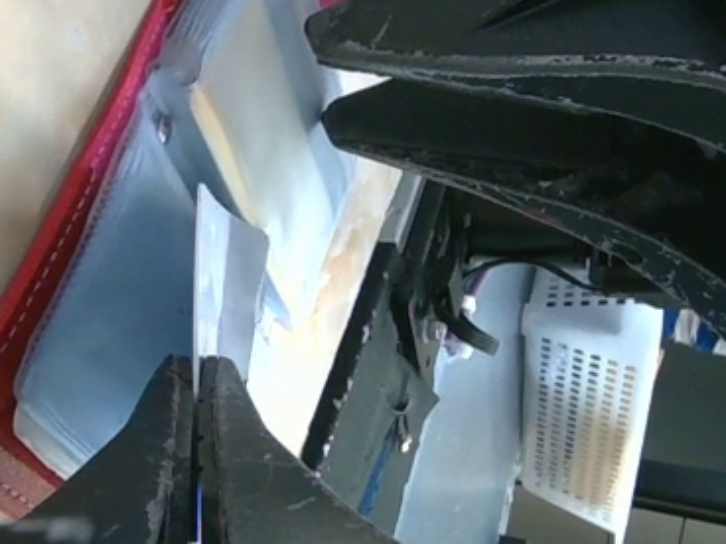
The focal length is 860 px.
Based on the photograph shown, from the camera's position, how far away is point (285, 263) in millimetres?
220

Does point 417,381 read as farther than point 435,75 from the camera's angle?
Yes

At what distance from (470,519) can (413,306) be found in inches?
12.78

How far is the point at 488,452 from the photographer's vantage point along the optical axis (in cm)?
71.3

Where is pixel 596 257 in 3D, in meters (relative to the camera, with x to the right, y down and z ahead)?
(0.103, -0.007, 0.414)

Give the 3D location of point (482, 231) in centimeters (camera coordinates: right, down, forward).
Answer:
(5.6, -2.0, 43.9)

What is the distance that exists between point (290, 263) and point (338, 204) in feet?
0.111

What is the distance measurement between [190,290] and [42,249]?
27mm

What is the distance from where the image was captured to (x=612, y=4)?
18.1cm

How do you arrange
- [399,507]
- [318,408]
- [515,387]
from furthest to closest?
[515,387]
[399,507]
[318,408]

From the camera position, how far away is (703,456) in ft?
16.580

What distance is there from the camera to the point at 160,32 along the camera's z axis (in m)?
0.170

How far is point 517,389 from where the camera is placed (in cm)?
83.7

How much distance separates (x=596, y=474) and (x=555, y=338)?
0.178 metres

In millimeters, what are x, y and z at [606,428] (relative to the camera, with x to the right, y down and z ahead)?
(214, 142, 827)

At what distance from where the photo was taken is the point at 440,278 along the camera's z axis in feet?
1.349

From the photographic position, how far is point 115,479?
0.087m

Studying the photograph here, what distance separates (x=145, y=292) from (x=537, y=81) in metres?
0.089

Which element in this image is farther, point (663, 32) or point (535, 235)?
point (535, 235)

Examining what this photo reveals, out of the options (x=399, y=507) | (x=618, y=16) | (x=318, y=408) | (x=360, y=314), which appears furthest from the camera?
(x=399, y=507)

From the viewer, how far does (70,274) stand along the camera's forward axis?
14.1cm

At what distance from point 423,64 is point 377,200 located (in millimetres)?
169

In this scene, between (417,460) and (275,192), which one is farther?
(417,460)
